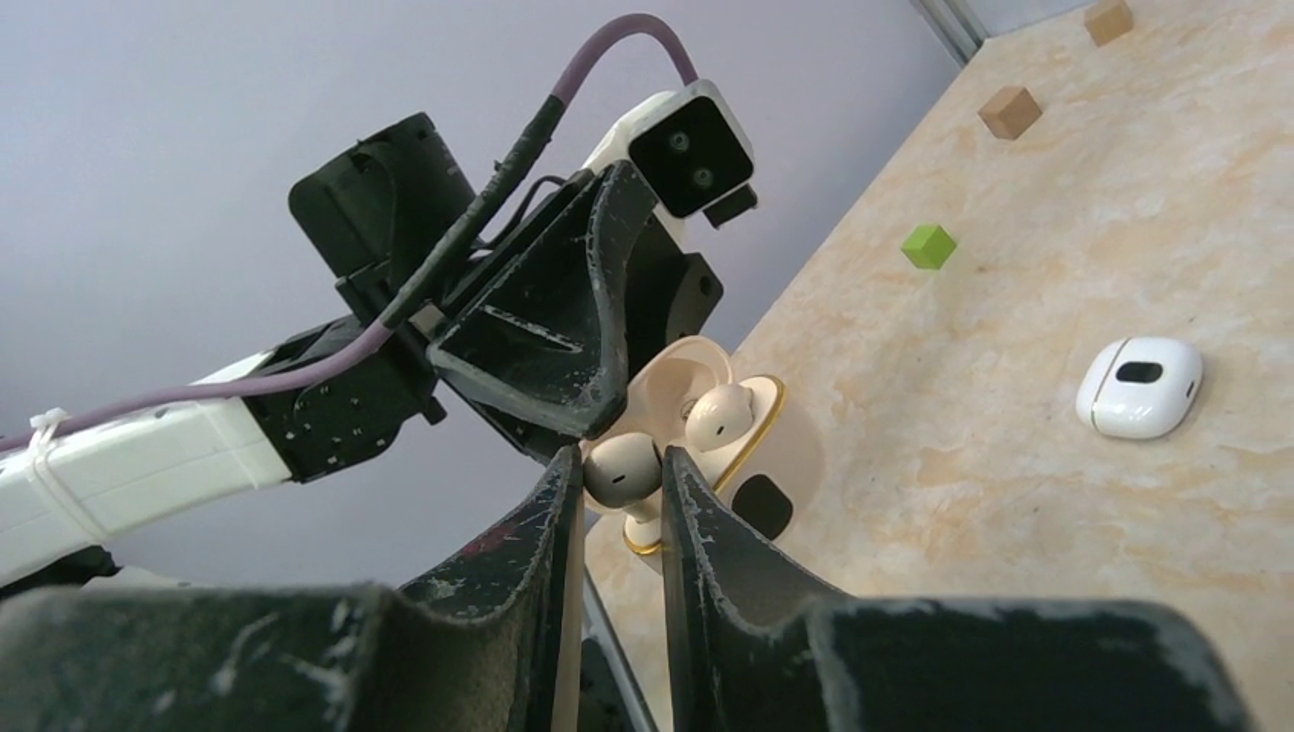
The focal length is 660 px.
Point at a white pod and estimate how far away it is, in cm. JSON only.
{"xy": [1140, 385], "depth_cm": 30.2}
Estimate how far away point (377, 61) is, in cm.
59.8
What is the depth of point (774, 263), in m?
0.749
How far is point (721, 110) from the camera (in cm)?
25.7
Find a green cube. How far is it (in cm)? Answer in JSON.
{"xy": [927, 244], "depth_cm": 51.4}
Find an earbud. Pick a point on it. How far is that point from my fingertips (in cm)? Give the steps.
Where the fingertips would meet: at (629, 461), depth ≈ 14.9 cm
Earbud: at (611, 476), depth ≈ 13.9 cm
Ahead = object depth − fingertip depth = 13.9 − 14.9 = -1.0 cm
Right of the fingertips ≈ -0.4 cm
Down from the fingertips ≈ 0.2 cm
Distance = √(ahead² + right² + down²) = √((-1.0)² + (-0.4)² + 0.2²) = 1.1 cm
